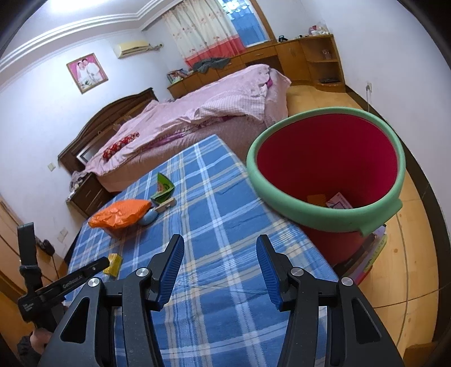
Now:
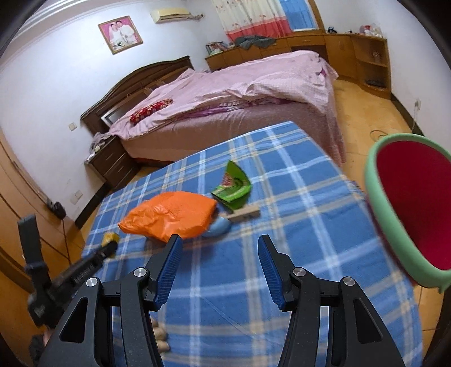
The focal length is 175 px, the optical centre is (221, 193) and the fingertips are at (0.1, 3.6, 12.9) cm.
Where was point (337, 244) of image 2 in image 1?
[223, 210]
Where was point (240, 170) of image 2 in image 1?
[165, 177]
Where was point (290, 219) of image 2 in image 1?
[193, 202]
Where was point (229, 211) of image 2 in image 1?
[157, 205]
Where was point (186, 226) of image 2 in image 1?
[127, 216]
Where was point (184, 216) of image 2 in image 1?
[127, 211]
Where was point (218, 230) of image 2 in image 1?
[149, 219]
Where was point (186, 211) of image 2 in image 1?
[129, 208]
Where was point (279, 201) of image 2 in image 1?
[189, 192]
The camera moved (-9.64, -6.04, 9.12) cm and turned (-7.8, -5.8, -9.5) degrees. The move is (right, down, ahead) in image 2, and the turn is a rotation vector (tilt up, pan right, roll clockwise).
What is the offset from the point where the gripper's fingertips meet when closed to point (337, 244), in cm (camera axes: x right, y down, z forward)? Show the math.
In image 1: (223, 210)
Lens distortion: too large to triangulate
Depth by eye ≈ 14.7 cm
Right of the camera ≈ 12.1 cm
Down from the camera ≈ 5.4 cm
From the fingertips = (right, down, depth) - fingertips = (12.1, 5.4, 14.7) - (0.1, 3.6, 12.9) = (12.0, 1.8, 1.8) cm
Between the fingers? no
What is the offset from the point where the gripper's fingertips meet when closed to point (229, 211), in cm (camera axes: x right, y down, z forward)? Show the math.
In image 1: (157, 205)
Lens distortion: too large to triangulate
Depth by eye ≈ 23.7 cm
Right of the camera = (x - centre x) × depth / focal length = (229 - 221) × 23.7 / 175 = 1.1 cm
Down from the camera = (y - centre y) × depth / focal length = (211 - 193) × 23.7 / 175 = 2.4 cm
From the fingertips = (right, down, depth) - fingertips = (1.1, 2.4, 23.7) - (0.1, 3.6, 12.9) = (1.0, -1.2, 10.8) cm
Between the fingers? no
